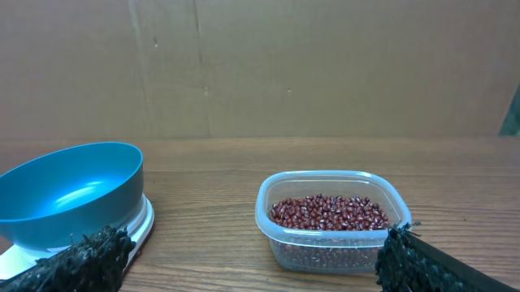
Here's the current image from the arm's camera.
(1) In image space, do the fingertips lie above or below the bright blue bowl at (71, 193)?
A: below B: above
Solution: A
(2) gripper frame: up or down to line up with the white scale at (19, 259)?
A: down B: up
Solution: A
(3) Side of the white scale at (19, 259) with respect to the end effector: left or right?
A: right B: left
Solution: B
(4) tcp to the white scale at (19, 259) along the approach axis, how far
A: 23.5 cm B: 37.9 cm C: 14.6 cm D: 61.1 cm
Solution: C
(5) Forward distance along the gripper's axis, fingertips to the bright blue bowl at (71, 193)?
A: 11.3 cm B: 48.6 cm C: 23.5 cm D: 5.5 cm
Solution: C
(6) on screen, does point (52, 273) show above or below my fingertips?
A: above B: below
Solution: B
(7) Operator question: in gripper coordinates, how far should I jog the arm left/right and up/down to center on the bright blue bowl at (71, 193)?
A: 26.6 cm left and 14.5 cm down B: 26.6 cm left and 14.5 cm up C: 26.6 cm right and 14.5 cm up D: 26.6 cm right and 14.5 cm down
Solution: A
